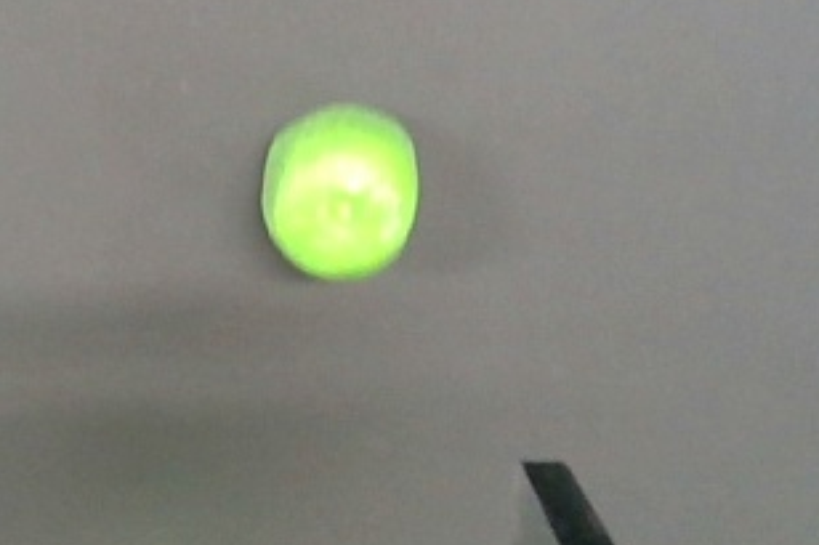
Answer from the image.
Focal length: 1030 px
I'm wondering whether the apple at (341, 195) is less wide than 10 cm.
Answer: yep
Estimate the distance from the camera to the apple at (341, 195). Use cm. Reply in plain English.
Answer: The camera is 42.1 cm from the apple at (341, 195).
